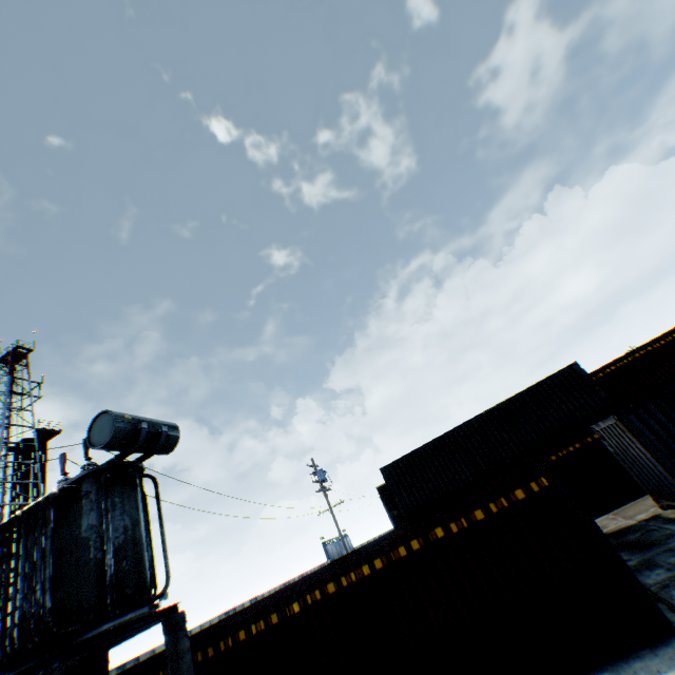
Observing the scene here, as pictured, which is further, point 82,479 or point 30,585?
point 82,479

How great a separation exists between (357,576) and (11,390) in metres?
43.5

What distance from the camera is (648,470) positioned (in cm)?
1028

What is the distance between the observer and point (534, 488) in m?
6.66

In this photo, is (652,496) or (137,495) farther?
(652,496)

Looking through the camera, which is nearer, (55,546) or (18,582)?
(18,582)

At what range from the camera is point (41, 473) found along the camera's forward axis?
32094 mm

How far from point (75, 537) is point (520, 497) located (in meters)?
8.81

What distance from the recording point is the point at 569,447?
15.8 meters

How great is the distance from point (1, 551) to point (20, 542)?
1.48 ft

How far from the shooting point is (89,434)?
7137 millimetres

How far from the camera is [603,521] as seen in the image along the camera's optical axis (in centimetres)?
1296

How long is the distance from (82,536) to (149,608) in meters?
1.90

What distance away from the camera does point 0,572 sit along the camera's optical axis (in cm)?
627

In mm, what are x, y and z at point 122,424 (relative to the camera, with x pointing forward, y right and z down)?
(7086, -4506, 1827)

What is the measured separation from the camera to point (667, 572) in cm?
713

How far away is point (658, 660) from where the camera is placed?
4906 millimetres

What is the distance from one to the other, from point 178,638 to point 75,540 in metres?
2.84

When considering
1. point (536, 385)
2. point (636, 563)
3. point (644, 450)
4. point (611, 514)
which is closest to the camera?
point (636, 563)

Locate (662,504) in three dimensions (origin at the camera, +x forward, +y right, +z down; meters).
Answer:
(10.73, 10.34, 5.31)

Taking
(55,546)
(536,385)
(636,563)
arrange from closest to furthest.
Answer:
(55,546), (636,563), (536,385)

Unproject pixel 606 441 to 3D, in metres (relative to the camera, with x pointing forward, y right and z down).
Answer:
(11.88, 9.49, 3.66)

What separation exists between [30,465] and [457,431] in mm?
41893
